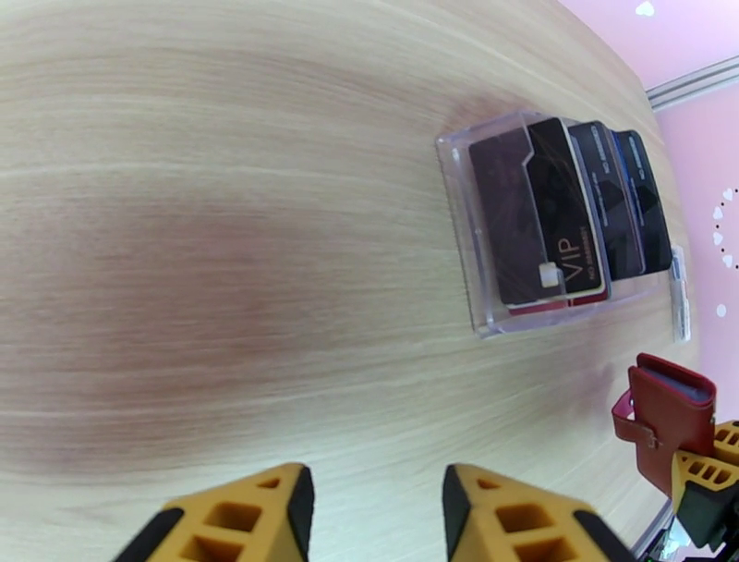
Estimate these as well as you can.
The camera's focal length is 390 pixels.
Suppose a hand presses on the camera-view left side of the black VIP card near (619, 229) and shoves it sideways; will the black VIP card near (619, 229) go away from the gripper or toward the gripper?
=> away from the gripper
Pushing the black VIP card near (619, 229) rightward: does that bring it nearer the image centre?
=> no
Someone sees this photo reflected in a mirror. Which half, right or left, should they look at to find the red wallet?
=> left
